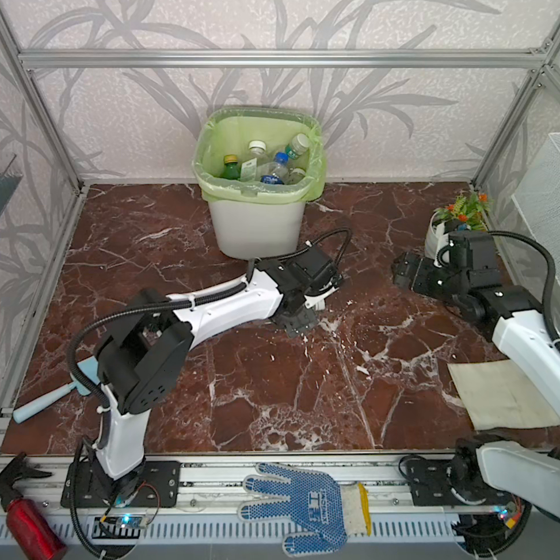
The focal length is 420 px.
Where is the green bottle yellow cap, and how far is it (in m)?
(232, 171), 1.032 m
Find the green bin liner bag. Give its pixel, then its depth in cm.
(222, 132), 96.8 cm
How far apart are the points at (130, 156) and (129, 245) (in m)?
0.275
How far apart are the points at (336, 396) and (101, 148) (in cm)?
89.1
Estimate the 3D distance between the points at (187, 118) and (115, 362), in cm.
75.4
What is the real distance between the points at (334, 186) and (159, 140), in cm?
51.6
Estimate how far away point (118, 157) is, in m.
1.218
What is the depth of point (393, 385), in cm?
86.9
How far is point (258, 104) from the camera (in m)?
1.086
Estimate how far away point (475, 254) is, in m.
0.631
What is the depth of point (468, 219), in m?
0.958
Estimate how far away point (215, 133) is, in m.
0.939
